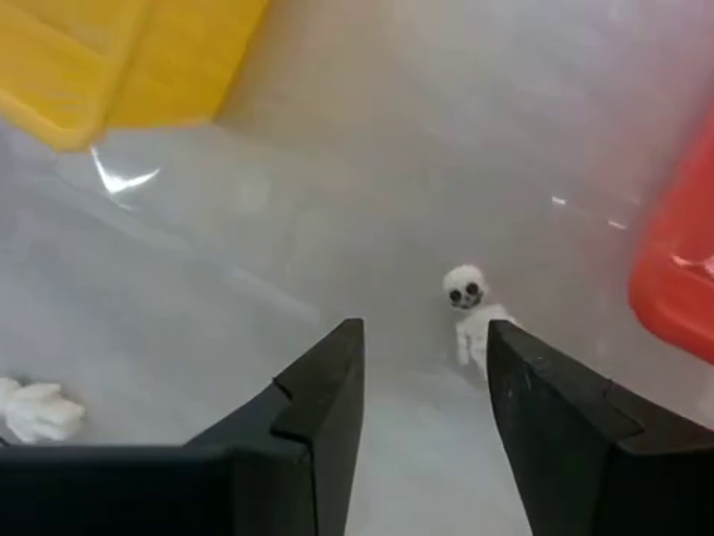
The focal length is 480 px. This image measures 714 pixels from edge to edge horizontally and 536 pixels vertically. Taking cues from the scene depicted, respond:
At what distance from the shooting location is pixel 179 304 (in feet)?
0.535

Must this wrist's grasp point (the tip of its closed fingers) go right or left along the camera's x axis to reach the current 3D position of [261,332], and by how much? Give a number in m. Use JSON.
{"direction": "left", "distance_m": 0.048}

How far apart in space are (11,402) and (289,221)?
116 millimetres

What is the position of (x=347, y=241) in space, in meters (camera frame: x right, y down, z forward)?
(-0.003, -0.008, 0.147)

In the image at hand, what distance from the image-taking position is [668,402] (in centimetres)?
12.8

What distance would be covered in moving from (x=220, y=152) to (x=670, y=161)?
0.129 m

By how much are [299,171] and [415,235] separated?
0.040 m

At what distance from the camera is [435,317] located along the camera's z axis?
0.466 feet

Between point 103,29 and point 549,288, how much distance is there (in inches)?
6.10

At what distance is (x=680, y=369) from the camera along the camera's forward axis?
12.6 cm

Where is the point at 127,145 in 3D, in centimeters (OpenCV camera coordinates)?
(-7.4, -4.0, 16.3)

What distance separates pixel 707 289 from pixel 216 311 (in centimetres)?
14.0

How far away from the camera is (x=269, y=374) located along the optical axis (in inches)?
6.19

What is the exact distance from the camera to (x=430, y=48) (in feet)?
0.444

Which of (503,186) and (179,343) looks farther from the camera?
(179,343)

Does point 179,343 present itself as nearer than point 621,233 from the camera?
No

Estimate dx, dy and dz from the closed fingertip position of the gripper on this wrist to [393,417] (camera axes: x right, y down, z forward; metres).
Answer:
(-0.007, 0.027, 0.040)

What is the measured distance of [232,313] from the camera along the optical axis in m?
0.159

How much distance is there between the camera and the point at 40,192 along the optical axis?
17.4cm

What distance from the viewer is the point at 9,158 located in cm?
17.6

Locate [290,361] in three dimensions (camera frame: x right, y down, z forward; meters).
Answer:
(-0.020, 0.029, 0.155)

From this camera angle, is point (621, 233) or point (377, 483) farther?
point (377, 483)

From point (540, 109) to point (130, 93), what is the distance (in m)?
0.100

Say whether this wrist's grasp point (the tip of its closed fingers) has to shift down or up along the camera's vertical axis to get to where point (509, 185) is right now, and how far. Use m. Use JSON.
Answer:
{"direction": "up", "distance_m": 0.041}

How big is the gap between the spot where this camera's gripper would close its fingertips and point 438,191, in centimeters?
5.1
